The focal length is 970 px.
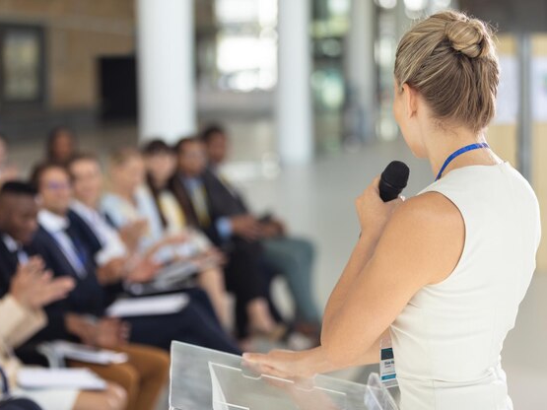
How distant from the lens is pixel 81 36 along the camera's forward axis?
2293 cm

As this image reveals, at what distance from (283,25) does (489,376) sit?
1606 centimetres

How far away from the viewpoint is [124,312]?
4.57m

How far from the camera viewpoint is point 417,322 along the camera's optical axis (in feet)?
5.38

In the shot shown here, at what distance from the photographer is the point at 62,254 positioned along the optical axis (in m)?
4.23

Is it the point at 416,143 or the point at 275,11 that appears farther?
the point at 275,11

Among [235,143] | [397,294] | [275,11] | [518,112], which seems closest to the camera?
[397,294]

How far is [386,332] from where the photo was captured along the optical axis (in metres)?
1.75

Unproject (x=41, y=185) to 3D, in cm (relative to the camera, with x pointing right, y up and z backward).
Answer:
(-111, 9, -463)

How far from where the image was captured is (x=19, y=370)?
332 centimetres

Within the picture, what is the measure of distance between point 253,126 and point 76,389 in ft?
81.4

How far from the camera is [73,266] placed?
4.34 m

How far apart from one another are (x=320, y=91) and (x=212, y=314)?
1478 cm

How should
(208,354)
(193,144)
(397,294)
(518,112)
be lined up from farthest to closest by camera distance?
(518,112), (193,144), (208,354), (397,294)

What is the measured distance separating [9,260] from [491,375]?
8.24 feet

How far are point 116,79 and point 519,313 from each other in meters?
19.2

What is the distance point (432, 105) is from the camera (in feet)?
5.39

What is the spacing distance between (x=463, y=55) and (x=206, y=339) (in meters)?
3.16

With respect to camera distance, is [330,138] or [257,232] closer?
[257,232]

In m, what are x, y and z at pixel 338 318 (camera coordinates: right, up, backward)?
(0.11, -0.19, -1.65)

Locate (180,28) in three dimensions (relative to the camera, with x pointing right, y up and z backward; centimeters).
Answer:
(-88, 169, -922)

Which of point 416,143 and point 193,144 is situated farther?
point 193,144

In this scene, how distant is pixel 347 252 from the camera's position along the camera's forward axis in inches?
334
